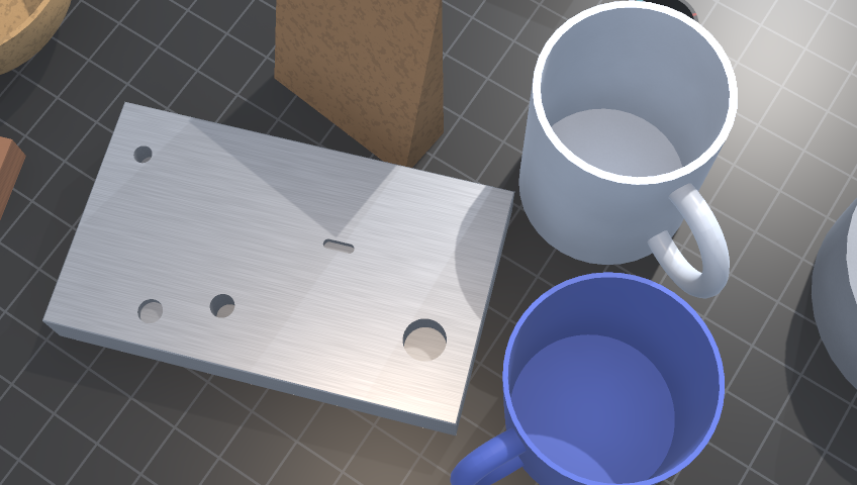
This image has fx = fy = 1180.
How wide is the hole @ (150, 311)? 1 cm
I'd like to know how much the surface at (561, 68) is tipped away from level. 90°
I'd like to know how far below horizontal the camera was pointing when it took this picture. 71°
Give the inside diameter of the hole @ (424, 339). 2 cm
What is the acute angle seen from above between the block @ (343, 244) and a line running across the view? 14°
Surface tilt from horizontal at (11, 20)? 0°
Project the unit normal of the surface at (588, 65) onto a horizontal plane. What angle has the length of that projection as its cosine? 0°
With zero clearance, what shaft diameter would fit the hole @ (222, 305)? 1 cm
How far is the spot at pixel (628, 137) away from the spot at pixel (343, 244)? 14 cm
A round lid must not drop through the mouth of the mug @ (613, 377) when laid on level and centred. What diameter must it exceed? 8 cm
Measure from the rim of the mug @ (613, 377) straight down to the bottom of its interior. 7 cm
